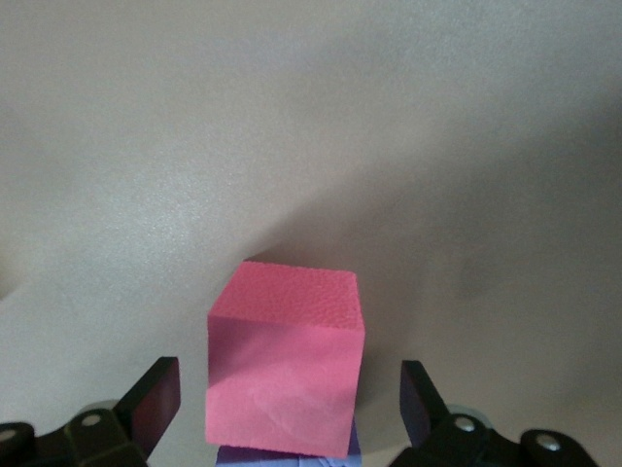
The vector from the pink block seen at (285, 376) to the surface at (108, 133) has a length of 14.2 centimeters.
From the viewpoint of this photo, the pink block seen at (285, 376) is 14.5 centimeters away.
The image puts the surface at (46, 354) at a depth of 21.5 centimeters.
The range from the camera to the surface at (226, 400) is 14.8 centimeters.
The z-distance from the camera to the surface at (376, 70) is 17.0 centimeters.
